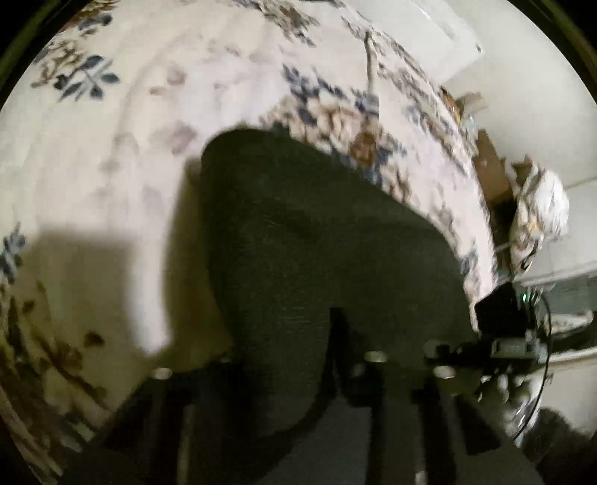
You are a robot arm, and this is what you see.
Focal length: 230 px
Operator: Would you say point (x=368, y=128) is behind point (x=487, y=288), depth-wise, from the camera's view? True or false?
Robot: False.
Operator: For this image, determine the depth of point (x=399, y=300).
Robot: Roughly 150 mm from the viewpoint.
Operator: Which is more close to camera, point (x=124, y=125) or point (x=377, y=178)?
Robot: That would be point (x=124, y=125).
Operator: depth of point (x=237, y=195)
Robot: 104 mm, roughly.
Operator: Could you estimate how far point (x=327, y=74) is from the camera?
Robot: 218 mm or so.
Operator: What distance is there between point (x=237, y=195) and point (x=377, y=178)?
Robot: Somewhere around 149 mm.
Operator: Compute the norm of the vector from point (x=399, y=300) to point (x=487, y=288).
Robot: It comes to 383 mm.
